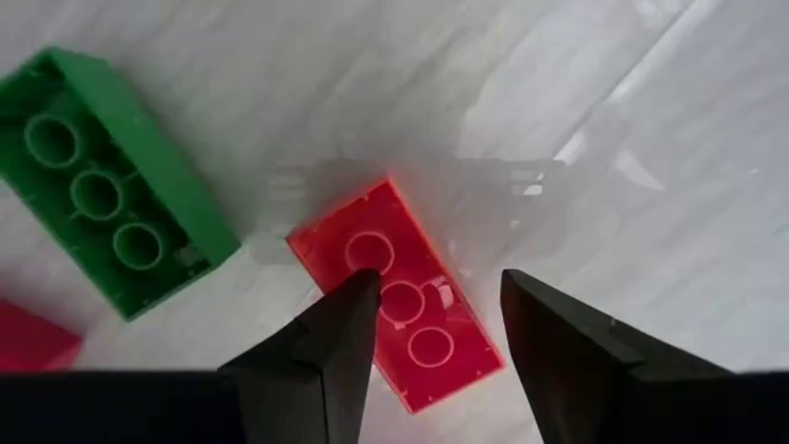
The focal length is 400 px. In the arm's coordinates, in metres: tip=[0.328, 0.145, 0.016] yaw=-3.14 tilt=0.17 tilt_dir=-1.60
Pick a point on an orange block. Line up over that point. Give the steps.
Orange block: pixel (397, 296)
Going straight down, the gripper lands at: (433, 289)
Error right in the image ~ -0.010 m
Error up in the image ~ -0.002 m
Image right, in the arm's axes = (cos(yaw), sin(yaw)) = (cos(-3.14), sin(-3.14)) = (-1.000, -0.002)
Image up, in the arm's axes = (-sin(yaw), cos(yaw)) = (0.002, -1.000)
Move = error right * image right + error up * image up = -0.010 * (-1.000, -0.002) + (-0.002) * (0.002, -1.000) = (0.010, 0.002) m
Goal = tip + move = (0.328, 0.145) + (0.010, 0.002) = (0.338, 0.147) m
Distance to move = sqrt(0.010**2 + 0.002**2) = 0.010 m
Already lined up (within 0.02 m)? 0.010 < 0.02, so yes
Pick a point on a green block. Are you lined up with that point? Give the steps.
Green block: pixel (111, 179)
Going straight down, the gripper lands at: (433, 289)
Error right in the image ~ -0.077 m
Error up in the image ~ 0.030 m
Image right, in the arm's axes = (cos(yaw), sin(yaw)) = (cos(-3.14), sin(-3.14)) = (-1.000, -0.002)
Image up, in the arm's axes = (-sin(yaw), cos(yaw)) = (0.002, -1.000)
Move = error right * image right + error up * image up = -0.077 * (-1.000, -0.002) + 0.030 * (0.002, -1.000) = (0.077, -0.030) m
Goal = tip + move = (0.328, 0.145) + (0.077, -0.030) = (0.405, 0.115) m
Distance to move = sqrt(0.077**2 + (-0.030)**2) = 0.083 m
Lined up (within 0.02 m)? 0.083 >= 0.02, so no
